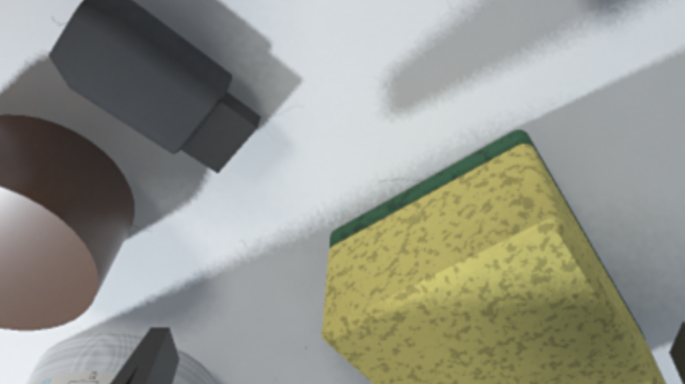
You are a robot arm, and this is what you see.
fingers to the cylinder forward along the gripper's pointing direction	2.3cm.
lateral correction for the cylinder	8.6cm to the left.
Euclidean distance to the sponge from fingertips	2.1cm.
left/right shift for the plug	5.4cm to the left.
